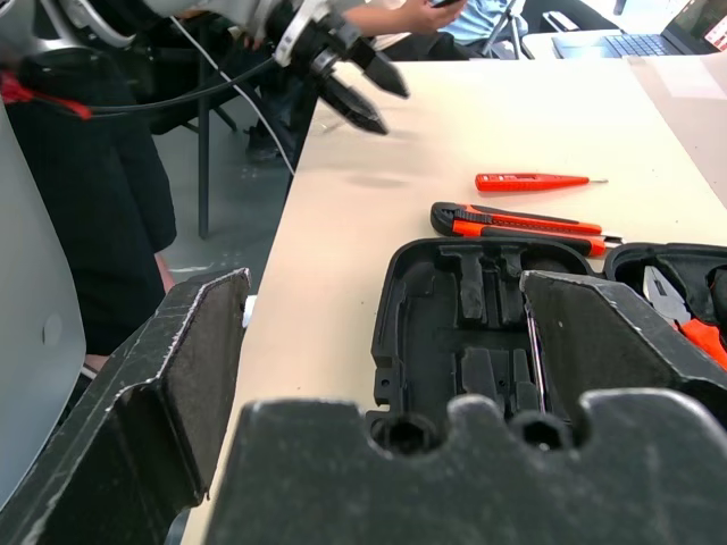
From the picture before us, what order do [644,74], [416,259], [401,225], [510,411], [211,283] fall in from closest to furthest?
1. [211,283]
2. [510,411]
3. [416,259]
4. [401,225]
5. [644,74]

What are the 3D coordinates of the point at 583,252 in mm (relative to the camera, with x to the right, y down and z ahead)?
(176, -12, 353)

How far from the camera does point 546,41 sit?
108.5 cm

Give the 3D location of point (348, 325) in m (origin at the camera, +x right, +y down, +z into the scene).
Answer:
(-0.008, 0.041, 0.326)

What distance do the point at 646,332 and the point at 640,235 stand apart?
0.36 m

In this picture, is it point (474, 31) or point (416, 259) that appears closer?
point (416, 259)

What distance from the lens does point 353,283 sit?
1.162ft

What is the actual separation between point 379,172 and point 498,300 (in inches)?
7.79

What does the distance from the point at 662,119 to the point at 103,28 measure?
0.55 metres

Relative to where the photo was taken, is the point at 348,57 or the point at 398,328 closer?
the point at 398,328

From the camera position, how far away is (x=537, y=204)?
1.326 ft

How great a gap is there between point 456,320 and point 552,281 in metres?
0.23

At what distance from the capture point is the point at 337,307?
33.9 centimetres

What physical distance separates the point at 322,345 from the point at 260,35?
282 millimetres

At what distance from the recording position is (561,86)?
554 millimetres

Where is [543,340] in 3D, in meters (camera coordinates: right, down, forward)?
(0.040, 0.015, 0.096)

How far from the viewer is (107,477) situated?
0.179ft

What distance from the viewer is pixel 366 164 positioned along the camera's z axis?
0.46 meters

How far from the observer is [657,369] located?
0.199ft

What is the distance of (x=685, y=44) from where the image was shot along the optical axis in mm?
974

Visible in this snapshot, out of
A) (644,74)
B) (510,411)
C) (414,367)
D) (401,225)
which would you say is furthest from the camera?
(644,74)

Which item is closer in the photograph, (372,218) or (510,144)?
(372,218)

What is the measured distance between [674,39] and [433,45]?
534 mm
